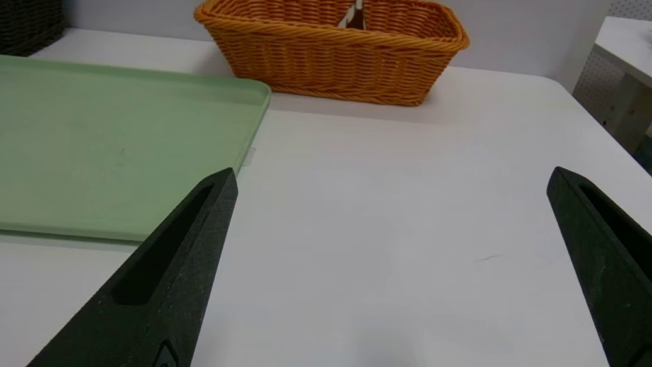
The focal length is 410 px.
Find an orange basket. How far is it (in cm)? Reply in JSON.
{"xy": [333, 64], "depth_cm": 44.3}
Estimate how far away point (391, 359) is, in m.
0.223
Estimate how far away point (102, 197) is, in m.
0.303
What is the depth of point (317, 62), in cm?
44.2
